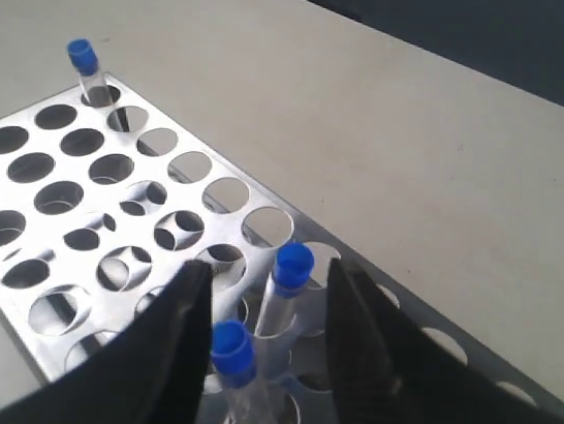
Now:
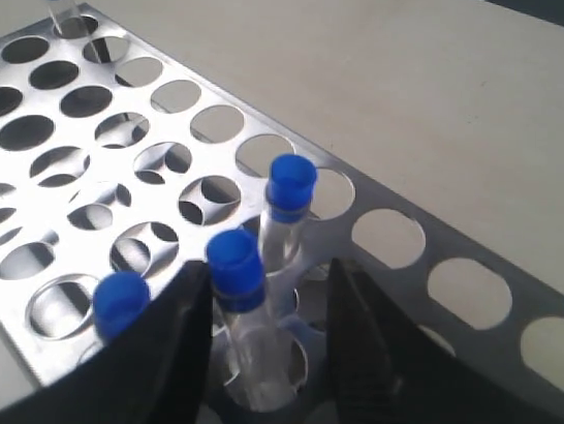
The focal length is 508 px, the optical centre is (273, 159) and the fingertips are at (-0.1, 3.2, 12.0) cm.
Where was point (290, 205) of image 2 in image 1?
[291, 285]
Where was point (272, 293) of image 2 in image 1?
[268, 357]
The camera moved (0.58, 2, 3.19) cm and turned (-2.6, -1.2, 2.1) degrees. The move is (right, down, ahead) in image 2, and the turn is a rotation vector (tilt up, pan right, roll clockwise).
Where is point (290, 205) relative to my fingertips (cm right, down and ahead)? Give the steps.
Match in image 1: (291, 285)
Lens distortion: small
Corrected for the turn = (291, 285) rotated by (2.6, 1.2, -2.1) degrees = (306, 260)
Disparity in y = 260 - 205 = 55 px
Pixels from centre = 260 - 159 = 101 px
Depth = (focal length * move down - pixels from centre * move ahead) / disparity = (508 * 2 - 101 * 3.19) / 55 = (1016 - 322.19) / 55 = 693.81 / 55 = 12.6 cm
Right of the camera = (x - centre x) * depth / focal length = (290 - 273) * 12.6 / 508 = 0.4 cm
Down from the camera = (y - centre y) * depth / focal length = (205 - 159) * 12.6 / 508 = 1.1 cm
Offset = (right, down, depth) - fingertips = (0.4, 1.1, 12.6) - (-0.1, 3.2, 12.0) = (0.5, -2.1, 0.6) cm
Between the fingers? maybe
